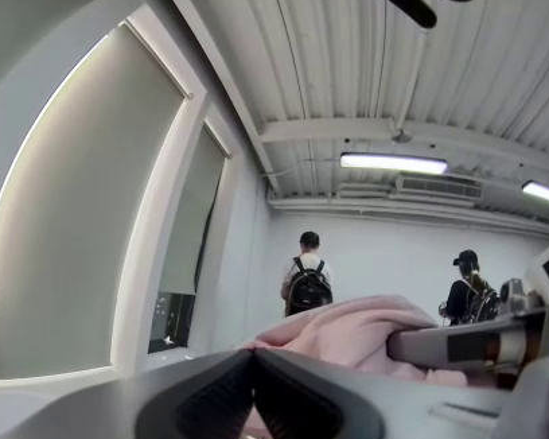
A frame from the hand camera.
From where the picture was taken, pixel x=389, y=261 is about 2802 millimeters away.
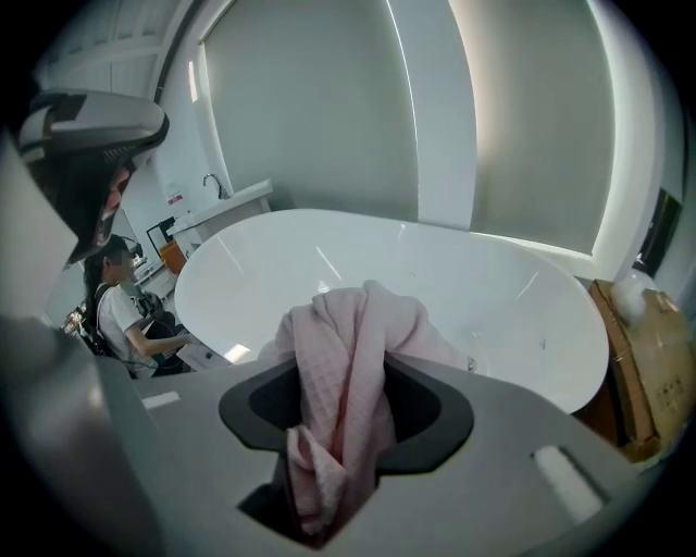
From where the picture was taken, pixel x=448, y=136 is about 387 millimeters away.
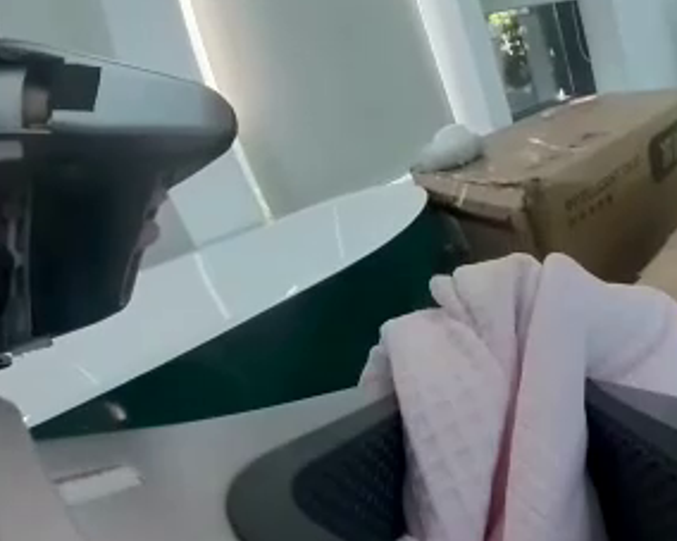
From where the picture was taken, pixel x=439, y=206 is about 752 millimeters away.
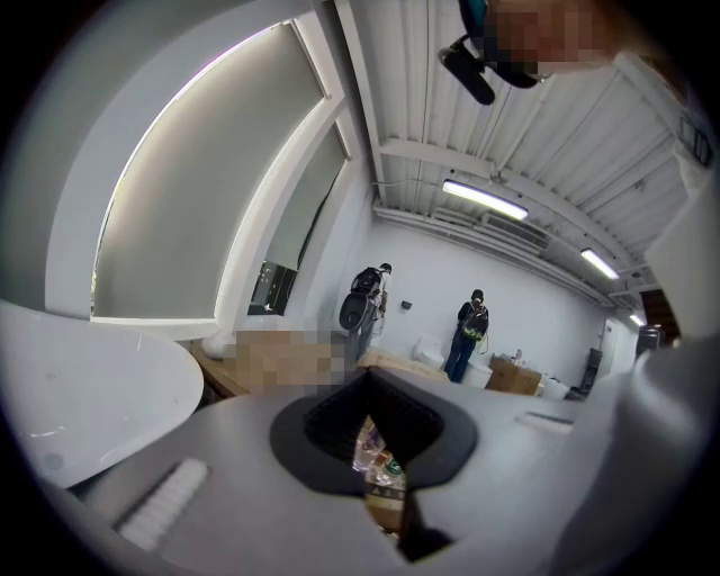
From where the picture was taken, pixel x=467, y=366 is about 2212 millimeters away.
